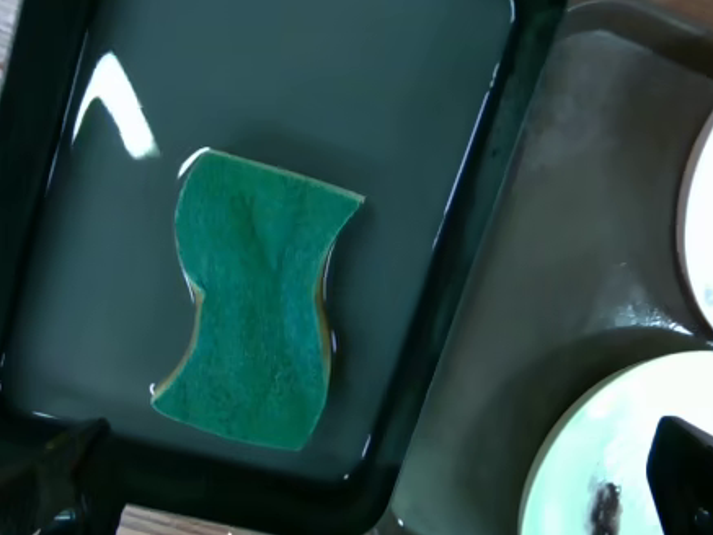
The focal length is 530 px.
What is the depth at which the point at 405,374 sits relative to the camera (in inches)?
9.82

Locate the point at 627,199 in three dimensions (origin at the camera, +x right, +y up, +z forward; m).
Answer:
(0.136, 0.034, 0.257)

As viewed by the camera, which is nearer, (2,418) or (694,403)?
(2,418)

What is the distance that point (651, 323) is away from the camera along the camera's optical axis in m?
0.270

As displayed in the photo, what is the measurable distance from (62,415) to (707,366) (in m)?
0.312

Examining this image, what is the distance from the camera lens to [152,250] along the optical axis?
24.0 centimetres

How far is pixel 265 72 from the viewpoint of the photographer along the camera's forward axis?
23.1 cm

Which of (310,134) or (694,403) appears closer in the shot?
(310,134)

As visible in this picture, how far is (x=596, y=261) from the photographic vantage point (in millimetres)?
261

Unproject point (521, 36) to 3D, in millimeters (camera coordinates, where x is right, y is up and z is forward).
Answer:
(72, 101, 226)

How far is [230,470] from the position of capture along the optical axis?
0.841 ft

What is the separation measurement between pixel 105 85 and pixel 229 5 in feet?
0.204

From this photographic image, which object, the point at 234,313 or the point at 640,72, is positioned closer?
the point at 234,313

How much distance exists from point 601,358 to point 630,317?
0.026 meters

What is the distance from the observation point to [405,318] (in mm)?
254

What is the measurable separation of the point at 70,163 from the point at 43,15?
59 mm

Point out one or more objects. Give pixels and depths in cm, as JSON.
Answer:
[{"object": "glossy black tray", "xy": [426, 315], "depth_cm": 24.5}, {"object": "grey-green tray", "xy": [580, 209], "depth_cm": 25.6}, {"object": "sponge", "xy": [255, 297], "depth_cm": 21.9}]

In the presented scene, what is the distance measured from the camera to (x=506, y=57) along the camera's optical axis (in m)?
0.234
